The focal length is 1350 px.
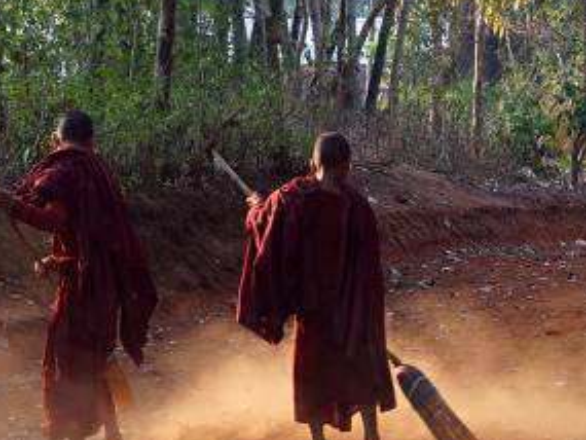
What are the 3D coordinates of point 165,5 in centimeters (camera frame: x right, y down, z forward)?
(-90, -152, 949)

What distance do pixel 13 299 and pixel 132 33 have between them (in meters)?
2.17

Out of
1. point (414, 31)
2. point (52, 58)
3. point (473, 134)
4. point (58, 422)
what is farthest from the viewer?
point (414, 31)

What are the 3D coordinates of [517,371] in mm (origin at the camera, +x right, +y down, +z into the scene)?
(1286, 864, 7817)

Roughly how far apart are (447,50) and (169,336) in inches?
574

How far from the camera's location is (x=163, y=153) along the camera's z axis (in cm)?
1050

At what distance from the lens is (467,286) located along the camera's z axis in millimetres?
10695

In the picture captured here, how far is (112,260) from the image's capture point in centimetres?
608

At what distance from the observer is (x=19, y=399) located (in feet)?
24.5

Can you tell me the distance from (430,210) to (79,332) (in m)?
7.25

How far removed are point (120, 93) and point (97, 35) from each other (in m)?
0.64

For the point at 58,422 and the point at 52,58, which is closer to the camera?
the point at 58,422

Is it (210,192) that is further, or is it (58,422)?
(210,192)

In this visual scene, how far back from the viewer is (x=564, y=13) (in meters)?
21.9

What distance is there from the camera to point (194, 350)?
28.4ft

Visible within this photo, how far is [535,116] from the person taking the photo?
17.1 meters

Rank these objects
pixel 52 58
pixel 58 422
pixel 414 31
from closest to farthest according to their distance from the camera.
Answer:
1. pixel 58 422
2. pixel 52 58
3. pixel 414 31

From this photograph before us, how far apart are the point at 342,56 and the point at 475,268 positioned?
103 inches

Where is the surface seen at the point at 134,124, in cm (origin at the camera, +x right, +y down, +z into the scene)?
(-111, -67, 949)

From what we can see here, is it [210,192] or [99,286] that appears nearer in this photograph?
[99,286]

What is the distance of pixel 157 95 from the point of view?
9772 mm

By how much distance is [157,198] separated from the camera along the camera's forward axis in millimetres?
10367

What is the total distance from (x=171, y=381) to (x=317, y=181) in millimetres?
2349
